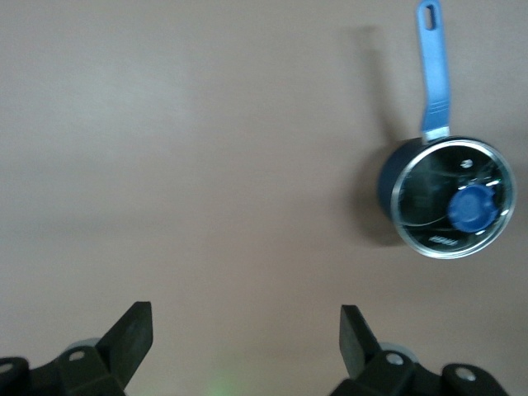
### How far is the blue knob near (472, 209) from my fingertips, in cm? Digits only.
37.3

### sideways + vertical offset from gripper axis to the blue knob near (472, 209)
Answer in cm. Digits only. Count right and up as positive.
(27.6, 3.0)

